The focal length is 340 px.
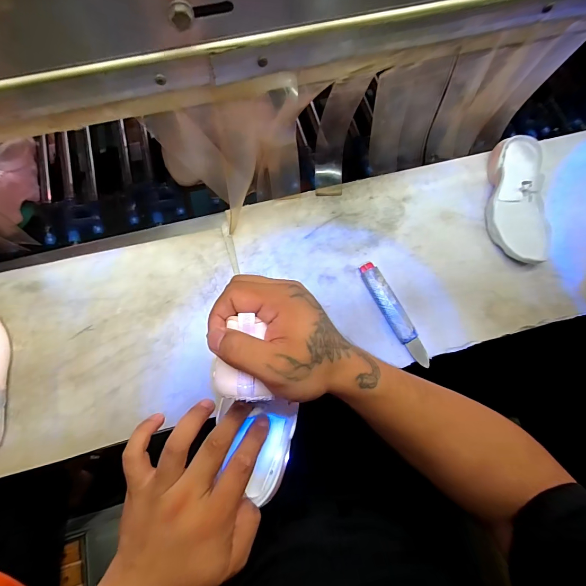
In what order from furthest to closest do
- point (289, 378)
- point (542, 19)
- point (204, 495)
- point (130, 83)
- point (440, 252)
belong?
1. point (440, 252)
2. point (542, 19)
3. point (130, 83)
4. point (204, 495)
5. point (289, 378)

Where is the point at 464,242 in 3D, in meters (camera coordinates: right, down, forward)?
(0.258, -0.075, 0.504)

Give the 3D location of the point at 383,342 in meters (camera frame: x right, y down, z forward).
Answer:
(0.125, 0.068, 0.466)

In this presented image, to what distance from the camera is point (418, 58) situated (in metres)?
0.371

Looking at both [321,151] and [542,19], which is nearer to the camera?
[542,19]

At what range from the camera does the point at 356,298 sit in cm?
48.4

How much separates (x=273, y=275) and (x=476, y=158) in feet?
1.272

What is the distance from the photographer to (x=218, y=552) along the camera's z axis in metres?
0.264

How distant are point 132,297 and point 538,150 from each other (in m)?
0.652

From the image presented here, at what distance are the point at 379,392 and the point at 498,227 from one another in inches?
14.74

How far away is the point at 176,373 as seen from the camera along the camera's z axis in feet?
1.504

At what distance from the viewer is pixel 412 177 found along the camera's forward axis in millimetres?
544

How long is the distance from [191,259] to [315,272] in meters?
0.185

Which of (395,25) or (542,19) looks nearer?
(395,25)

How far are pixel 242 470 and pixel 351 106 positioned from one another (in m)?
0.437

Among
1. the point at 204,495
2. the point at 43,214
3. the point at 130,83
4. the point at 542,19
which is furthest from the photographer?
the point at 43,214

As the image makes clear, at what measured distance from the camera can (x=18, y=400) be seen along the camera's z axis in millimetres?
438

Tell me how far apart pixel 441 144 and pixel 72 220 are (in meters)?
0.621

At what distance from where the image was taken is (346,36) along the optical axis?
0.325 m

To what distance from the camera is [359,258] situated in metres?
0.502

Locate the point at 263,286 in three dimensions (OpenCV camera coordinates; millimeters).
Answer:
(-23, -5, 259)

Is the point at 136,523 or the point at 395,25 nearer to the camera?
the point at 136,523

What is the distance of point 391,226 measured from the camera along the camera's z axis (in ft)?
1.698
